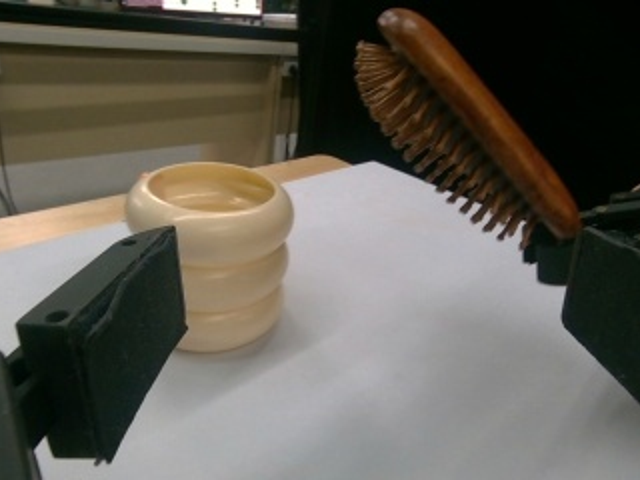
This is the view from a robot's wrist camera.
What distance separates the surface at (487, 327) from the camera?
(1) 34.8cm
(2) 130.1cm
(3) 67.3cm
1
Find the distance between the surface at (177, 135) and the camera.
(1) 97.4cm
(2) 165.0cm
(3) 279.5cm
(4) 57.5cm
2
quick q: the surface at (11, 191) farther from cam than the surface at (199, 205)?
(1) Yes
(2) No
1
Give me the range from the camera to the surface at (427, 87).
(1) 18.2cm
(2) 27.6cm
1
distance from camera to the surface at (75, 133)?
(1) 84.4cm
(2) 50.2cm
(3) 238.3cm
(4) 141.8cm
4
